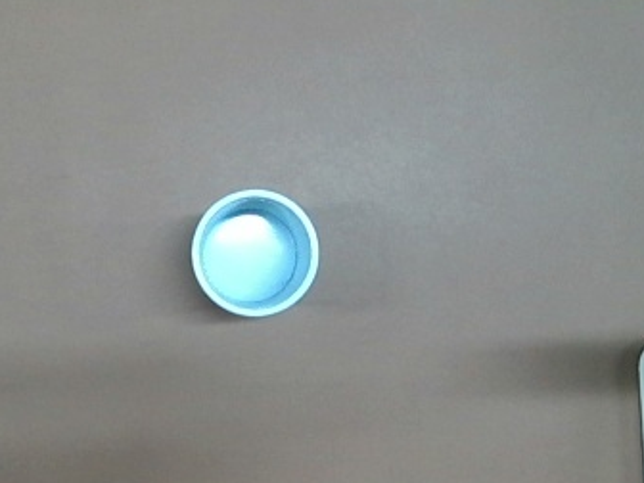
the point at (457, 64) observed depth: 25 inches
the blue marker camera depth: not in frame
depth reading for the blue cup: 24 inches
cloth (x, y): not in the image
